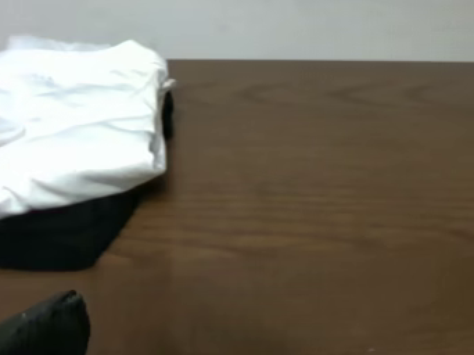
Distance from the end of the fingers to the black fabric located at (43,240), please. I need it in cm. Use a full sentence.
From the fingertips, the distance to the black fabric located at (43,240) comes to 26.8 centimetres.

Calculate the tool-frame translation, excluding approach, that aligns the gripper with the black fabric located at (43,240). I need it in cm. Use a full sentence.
Aligning the claw with the black fabric located at (43,240) in the end effector's frame takes 17.3 centimetres to the left and 11.2 centimetres down.

